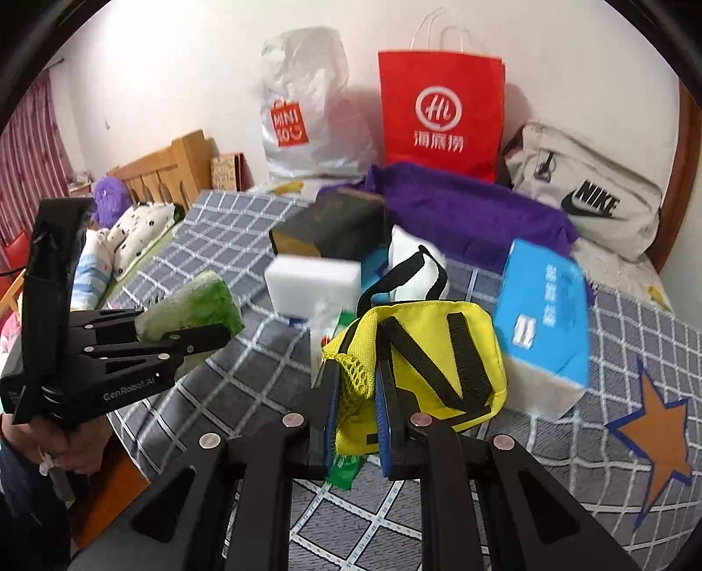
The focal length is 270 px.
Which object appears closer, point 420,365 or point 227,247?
point 420,365

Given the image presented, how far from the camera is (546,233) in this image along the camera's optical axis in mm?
334

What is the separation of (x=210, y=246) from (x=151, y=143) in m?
1.193

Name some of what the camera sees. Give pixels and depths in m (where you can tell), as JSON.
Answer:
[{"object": "Nike bag", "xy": [588, 193]}, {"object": "white sponge block", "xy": [313, 281], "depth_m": 0.220}, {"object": "blue tissue box", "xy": [544, 312], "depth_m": 0.170}, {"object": "purple towel", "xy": [465, 215], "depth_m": 0.382}, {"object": "red paper bag", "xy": [438, 110], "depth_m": 0.382}, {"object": "yellow pouch", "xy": [421, 356], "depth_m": 0.126}]

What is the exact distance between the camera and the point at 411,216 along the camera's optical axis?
1.040 feet

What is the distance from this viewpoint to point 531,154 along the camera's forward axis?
36.4 cm

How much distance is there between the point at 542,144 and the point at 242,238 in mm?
540

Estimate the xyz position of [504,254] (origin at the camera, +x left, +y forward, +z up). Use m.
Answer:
(-0.167, 0.270, 0.049)

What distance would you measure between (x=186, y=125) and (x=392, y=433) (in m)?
1.224

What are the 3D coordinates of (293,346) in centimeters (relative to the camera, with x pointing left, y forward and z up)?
(5.6, 23.5, -4.3)

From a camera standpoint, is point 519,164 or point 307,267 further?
point 519,164

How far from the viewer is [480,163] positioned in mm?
414

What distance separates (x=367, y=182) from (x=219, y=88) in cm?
73.1

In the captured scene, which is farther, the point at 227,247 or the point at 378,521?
the point at 227,247

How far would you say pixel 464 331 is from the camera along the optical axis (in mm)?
138

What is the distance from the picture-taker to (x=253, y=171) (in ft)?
2.676

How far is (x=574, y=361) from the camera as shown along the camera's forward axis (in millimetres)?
140

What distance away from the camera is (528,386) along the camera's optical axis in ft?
0.510
